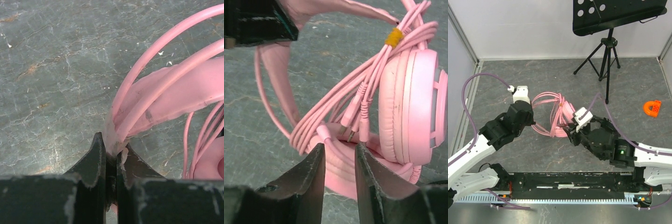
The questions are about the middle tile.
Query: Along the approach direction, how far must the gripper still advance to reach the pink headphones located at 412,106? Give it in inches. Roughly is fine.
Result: Around 1 inch forward.
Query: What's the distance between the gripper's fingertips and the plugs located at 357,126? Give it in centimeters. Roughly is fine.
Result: Around 4 centimeters, I'd say.
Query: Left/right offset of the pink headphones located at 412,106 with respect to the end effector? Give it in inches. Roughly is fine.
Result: Should be 2 inches right.
